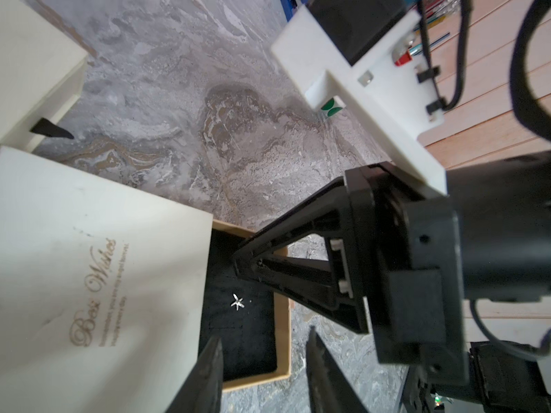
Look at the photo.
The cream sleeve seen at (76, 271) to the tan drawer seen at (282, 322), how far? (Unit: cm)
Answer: 12.7 cm
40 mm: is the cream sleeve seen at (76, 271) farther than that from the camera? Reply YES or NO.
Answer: YES
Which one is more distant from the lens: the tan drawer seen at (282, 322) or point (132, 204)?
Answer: the tan drawer seen at (282, 322)
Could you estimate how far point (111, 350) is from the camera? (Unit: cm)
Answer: 8.7 cm
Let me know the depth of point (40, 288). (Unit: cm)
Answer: 7.8 cm
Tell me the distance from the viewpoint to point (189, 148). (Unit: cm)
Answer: 18.0 cm
